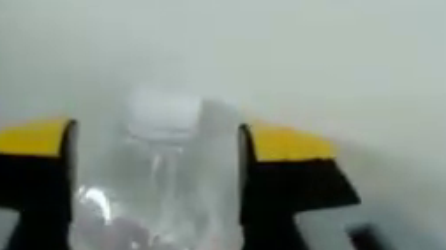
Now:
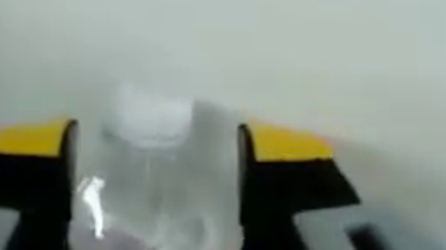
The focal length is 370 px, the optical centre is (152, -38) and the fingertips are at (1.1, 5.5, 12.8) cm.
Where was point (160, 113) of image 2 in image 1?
[170, 107]
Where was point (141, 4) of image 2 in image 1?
[155, 9]
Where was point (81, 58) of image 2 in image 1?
[96, 60]
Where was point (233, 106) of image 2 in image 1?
[238, 105]
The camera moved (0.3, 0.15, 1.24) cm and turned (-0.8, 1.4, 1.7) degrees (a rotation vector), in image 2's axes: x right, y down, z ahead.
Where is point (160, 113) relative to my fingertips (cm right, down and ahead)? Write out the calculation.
Match in image 1: (170, 107)
Lens distortion: too large to triangulate
Depth by eye ~ 11.7 cm
Right of the camera ~ 0.3 cm
Down from the camera ~ 5.1 cm
From the fingertips = (right, down, depth) - fingertips = (0.3, 5.1, 11.7) - (1.1, 5.5, 12.8) = (-0.8, -0.4, -1.1) cm
If I closed now, would that point be between the fingertips? yes
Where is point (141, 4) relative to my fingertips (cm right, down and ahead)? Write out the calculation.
Match in image 1: (155, 9)
Lens distortion: small
Without the rotation = (155, 9) rotated by (0.8, -1.4, -1.7) degrees = (147, 4)
Shift in x = 147 - 141 = 6 px, too small to triangulate
Depth by eye ~ 18.3 cm
Right of the camera = (x - centre x) * depth / focal length = (141 - 152) * 18.3 / 370 = -0.5 cm
Down from the camera = (y - centre y) * depth / focal length = (4 - (-38)) * 18.3 / 370 = 2.1 cm
From the fingertips = (right, down, depth) - fingertips = (-0.5, 2.1, 18.3) - (1.1, 5.5, 12.8) = (-1.6, -3.4, 5.5) cm
If I closed now, would that point be between the fingertips? no
